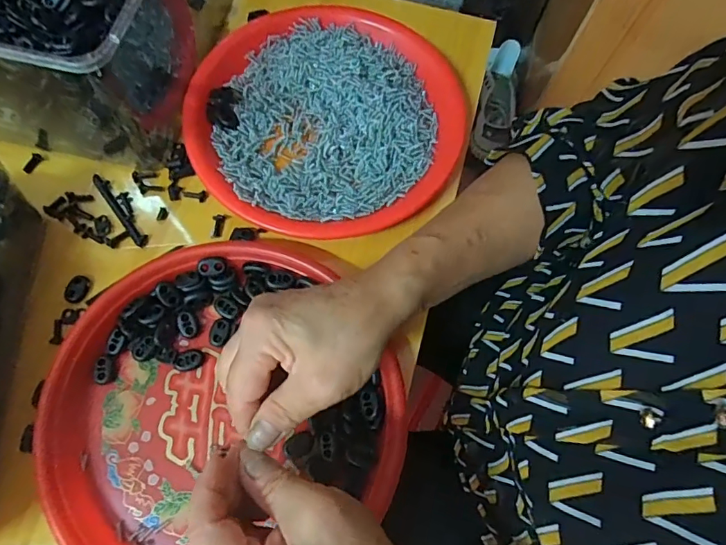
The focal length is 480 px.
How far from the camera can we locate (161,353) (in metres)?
0.339

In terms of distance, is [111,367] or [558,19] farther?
[558,19]

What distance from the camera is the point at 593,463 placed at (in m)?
0.225

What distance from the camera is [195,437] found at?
1.069ft

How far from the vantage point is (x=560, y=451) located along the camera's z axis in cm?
23.8

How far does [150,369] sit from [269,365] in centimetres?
14.6

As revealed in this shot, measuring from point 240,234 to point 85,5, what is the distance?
0.742 ft

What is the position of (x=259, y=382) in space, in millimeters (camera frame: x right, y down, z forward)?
(-53, 56, 241)

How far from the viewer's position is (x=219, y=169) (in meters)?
0.384

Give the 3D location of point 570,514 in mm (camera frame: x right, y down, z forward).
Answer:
(94, 110, 222)

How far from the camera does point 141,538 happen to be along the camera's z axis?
301 mm

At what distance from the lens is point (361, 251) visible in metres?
0.381

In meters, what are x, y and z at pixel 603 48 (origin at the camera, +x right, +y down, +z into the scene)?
(0.342, -0.321, 0.722)

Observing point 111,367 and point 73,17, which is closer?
point 111,367

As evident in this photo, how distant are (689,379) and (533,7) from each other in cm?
107.0

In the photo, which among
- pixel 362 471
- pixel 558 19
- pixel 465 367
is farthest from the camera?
pixel 558 19

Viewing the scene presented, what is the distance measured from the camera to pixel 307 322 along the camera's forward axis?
234 millimetres

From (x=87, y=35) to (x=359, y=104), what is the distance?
23.0 cm

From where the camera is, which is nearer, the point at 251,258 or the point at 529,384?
the point at 529,384

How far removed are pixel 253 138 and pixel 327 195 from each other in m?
0.085

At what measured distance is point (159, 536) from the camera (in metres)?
0.303

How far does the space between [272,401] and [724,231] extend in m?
0.208

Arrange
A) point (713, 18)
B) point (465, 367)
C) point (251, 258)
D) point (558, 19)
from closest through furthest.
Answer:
point (251, 258) < point (465, 367) < point (713, 18) < point (558, 19)
